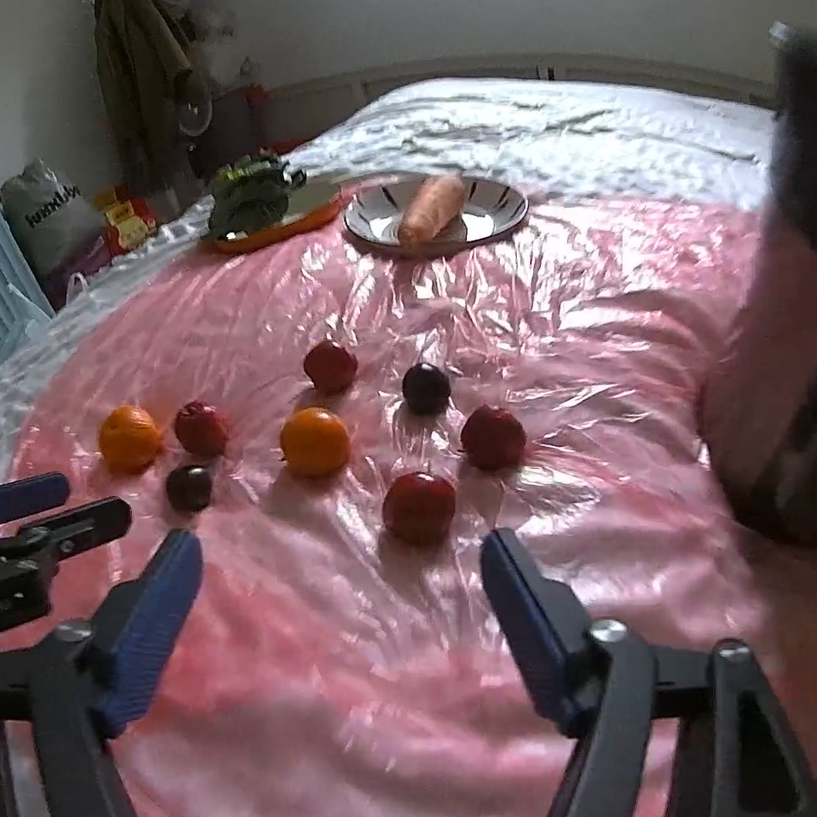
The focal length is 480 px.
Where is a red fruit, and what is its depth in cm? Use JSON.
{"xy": [418, 507], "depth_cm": 20.5}
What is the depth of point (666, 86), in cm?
114.6
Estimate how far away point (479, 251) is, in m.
0.379
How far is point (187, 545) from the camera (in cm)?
11.3
